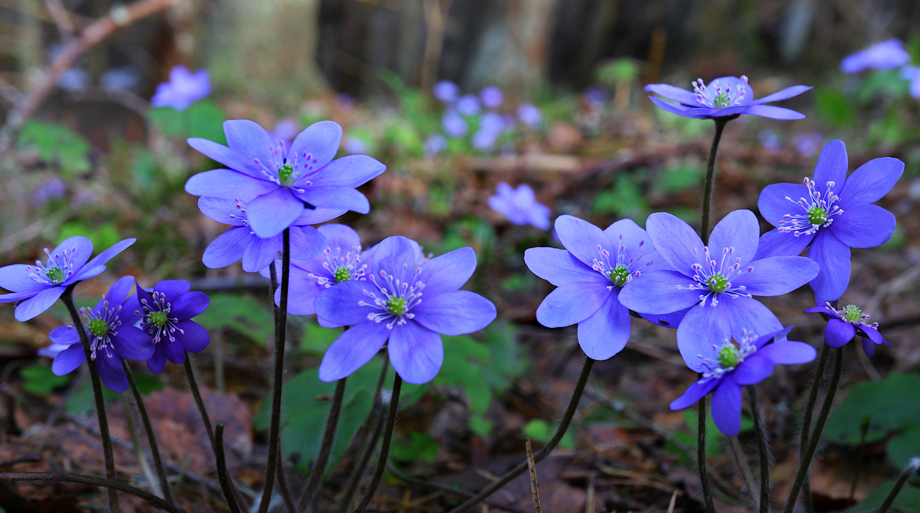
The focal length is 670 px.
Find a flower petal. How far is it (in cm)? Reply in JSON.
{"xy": [416, 353], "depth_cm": 10.0}
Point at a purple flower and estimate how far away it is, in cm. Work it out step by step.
Location: (714, 280)
Edge pixels: (623, 286), (817, 273)
Span in the image = √((817 − 623)² + (286 − 273)²) = 194 px
Real span ≈ 3.0 cm
Distance from the camera = focal length × real span ÷ span in the image = 670 × 3.0 ÷ 194 = 10.4 cm
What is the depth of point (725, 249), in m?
0.107
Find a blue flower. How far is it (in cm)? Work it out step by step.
Location: (724, 99)
Edge pixels: (648, 98), (807, 90)
Span in the image = √((807 − 648)² + (98 − 90)²) = 159 px
Real span ≈ 2.9 cm
Distance from the camera = focal length × real span ÷ span in the image = 670 × 2.9 ÷ 159 = 12.2 cm
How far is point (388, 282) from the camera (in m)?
0.107
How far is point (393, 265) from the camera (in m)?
0.109
